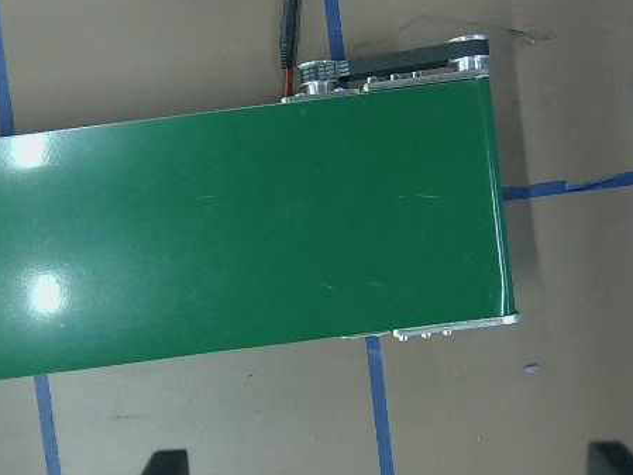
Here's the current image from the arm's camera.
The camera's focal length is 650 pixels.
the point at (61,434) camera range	491 mm
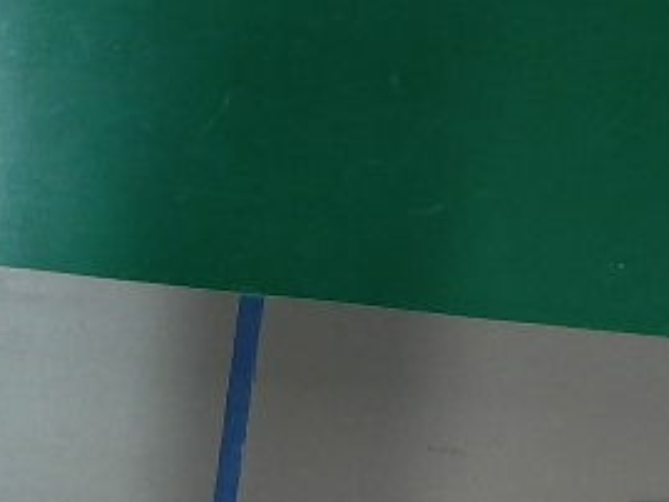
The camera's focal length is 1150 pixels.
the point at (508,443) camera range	502 mm
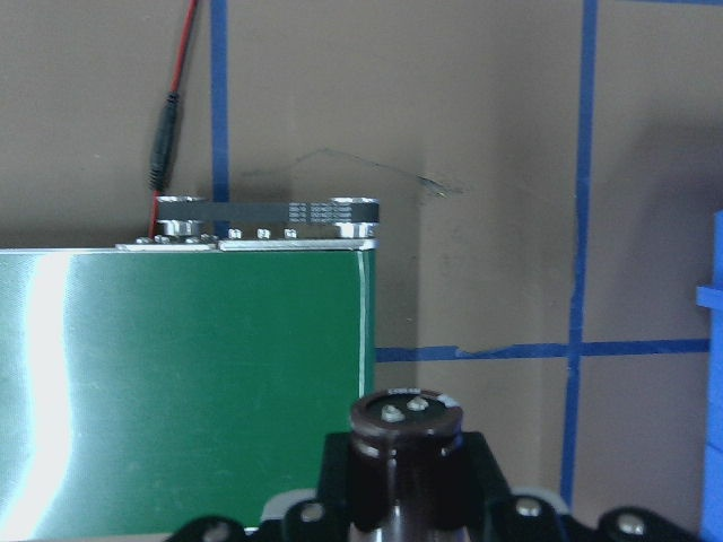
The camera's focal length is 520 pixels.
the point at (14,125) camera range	311 mm
